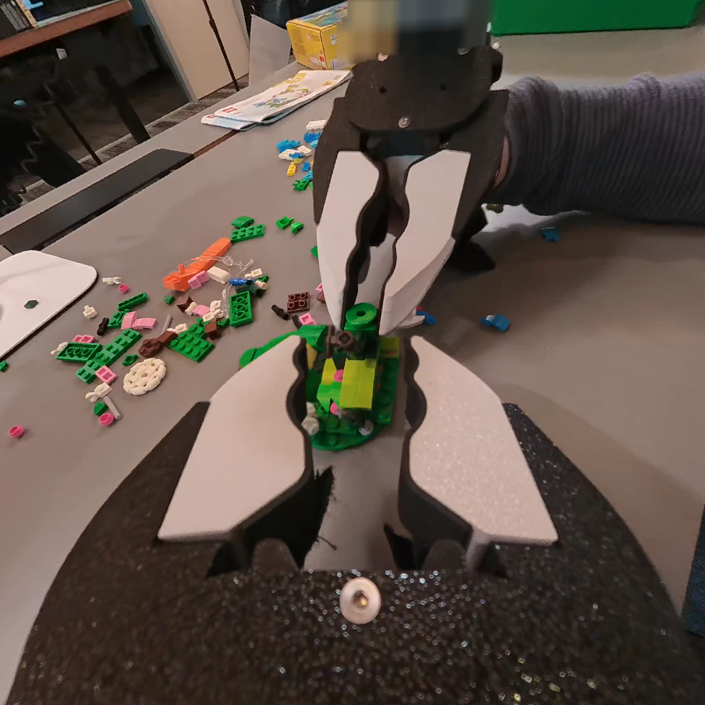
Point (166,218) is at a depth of 15.0 inches.
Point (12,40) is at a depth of 43.6 inches.
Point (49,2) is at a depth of 105.9 inches.
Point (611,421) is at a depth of 6.1 inches.
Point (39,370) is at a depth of 10.2 inches.
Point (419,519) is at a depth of 2.8 inches.
